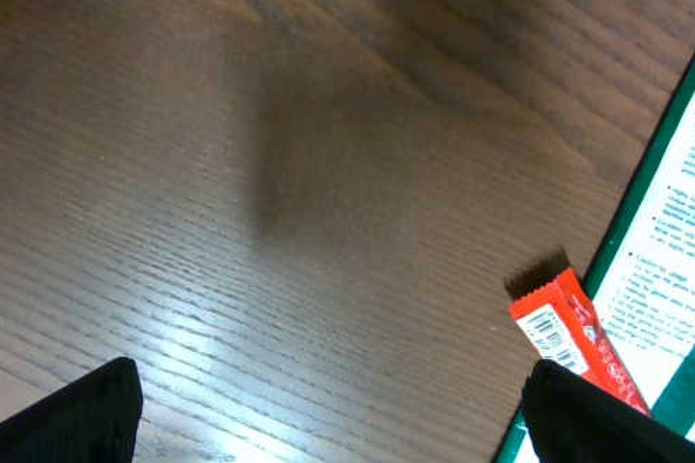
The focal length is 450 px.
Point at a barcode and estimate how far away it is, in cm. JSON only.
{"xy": [543, 327], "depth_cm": 19.2}
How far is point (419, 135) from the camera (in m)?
0.196
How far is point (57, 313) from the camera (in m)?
0.194
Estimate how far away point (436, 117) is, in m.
0.196
